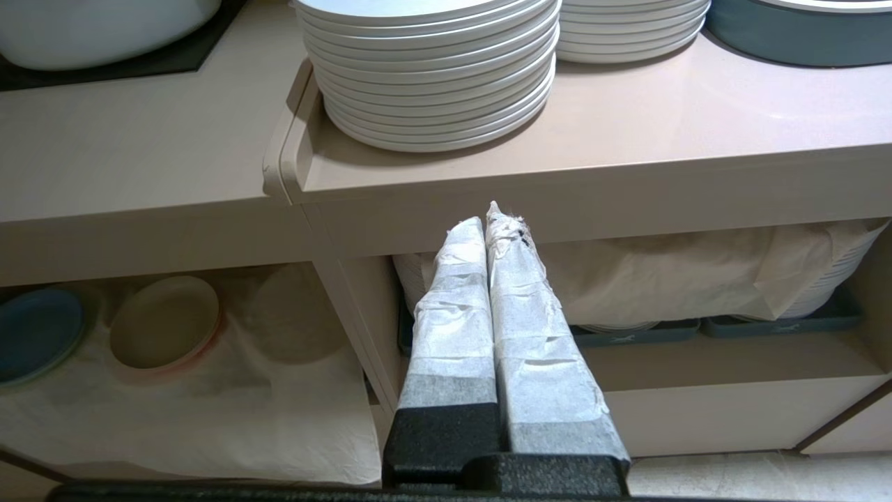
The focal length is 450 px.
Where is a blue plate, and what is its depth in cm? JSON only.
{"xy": [34, 335], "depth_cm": 83.8}
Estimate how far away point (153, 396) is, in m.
0.75
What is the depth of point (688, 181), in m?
0.39
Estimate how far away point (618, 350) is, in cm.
79.5
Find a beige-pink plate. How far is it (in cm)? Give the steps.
Location: (164, 321)
Edge pixels: (110, 337), (220, 308)
Span in the image = √((220 − 110)² + (337 − 308)²) = 114 px
Actual span ≈ 20.0 cm
Distance from the camera = focal length × actual span ÷ span in the image = 450 × 20.0 ÷ 114 = 78.9 cm
